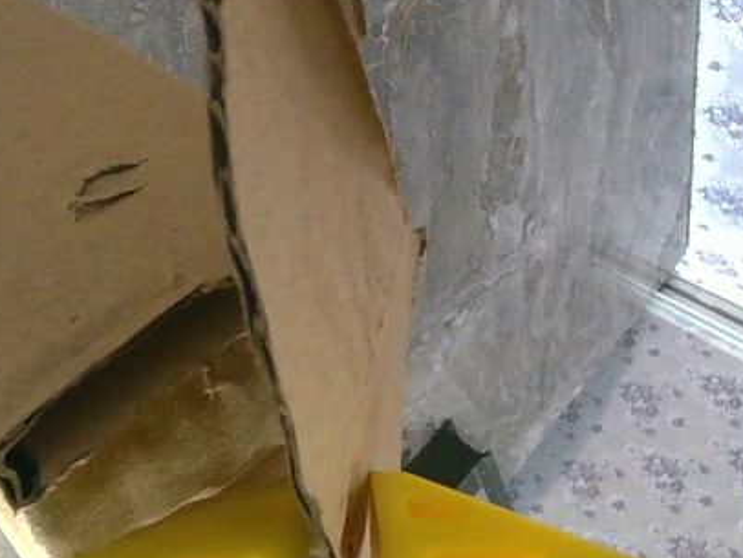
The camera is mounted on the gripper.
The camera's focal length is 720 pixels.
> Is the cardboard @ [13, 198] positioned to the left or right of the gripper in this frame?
left
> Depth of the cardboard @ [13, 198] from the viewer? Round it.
4 inches
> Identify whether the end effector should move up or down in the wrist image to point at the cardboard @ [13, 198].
up
